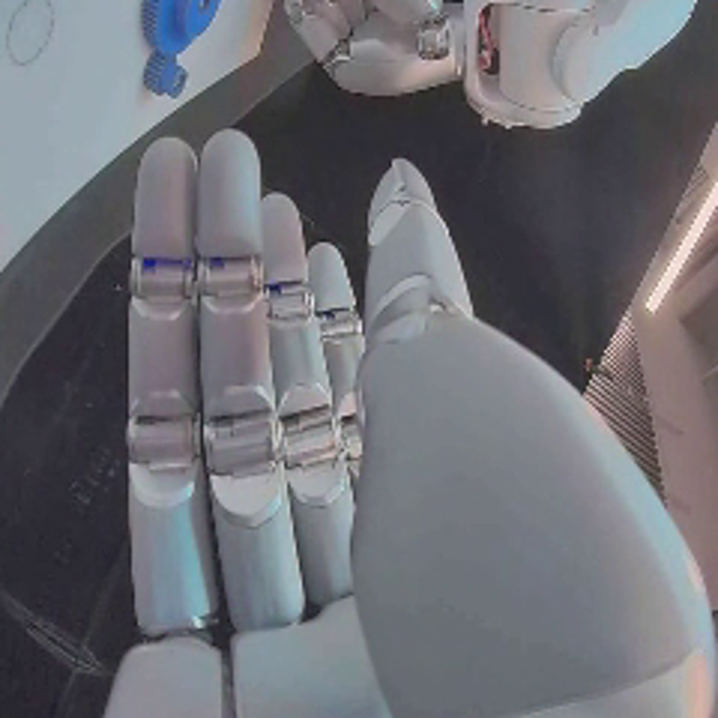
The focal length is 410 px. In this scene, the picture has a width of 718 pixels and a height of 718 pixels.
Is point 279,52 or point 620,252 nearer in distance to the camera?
point 279,52

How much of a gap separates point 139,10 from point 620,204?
1.33 metres

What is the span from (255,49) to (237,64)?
0.03 meters

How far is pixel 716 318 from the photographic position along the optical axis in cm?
218.3

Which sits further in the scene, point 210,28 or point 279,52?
point 279,52

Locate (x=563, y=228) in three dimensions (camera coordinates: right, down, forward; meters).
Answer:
(0.634, -0.331, 1.123)

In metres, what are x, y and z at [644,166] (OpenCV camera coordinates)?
(0.890, -0.500, 1.003)

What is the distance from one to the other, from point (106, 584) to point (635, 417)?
6.364 feet

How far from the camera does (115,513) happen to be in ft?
2.07

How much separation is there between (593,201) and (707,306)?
87.97 inches

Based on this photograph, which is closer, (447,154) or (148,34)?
(148,34)

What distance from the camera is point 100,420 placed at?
0.67m

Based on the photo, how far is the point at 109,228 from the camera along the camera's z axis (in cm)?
25.6

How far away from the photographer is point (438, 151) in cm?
104.3

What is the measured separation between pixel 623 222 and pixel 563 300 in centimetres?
29.5

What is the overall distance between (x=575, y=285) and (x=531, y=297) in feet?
0.53

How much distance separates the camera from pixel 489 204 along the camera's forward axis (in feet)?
3.69

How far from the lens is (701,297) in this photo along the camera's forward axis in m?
2.33

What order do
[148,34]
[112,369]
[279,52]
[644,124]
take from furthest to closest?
[644,124], [112,369], [279,52], [148,34]

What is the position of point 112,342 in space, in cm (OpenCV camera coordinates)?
(-48.8, -2.2, 72.8)

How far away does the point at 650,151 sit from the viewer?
3.222 feet

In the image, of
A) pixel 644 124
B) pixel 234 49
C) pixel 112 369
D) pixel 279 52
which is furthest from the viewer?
pixel 644 124

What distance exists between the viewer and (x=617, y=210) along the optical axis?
42.26 inches
